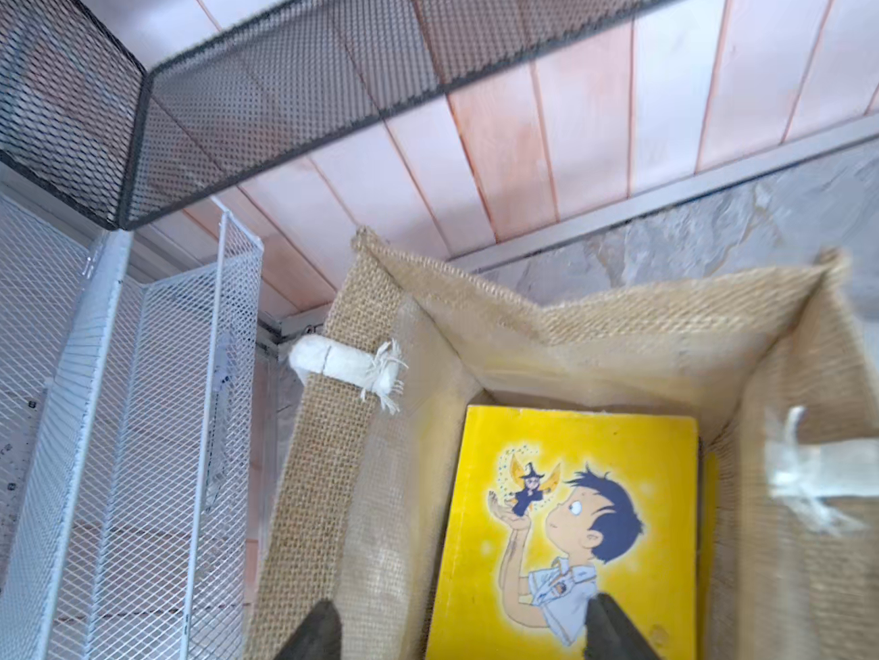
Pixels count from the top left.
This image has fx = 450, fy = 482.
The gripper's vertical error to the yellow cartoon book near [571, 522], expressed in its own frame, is 108 mm down.
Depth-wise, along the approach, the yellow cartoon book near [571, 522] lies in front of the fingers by 130 mm.
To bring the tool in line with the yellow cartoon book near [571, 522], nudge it right.
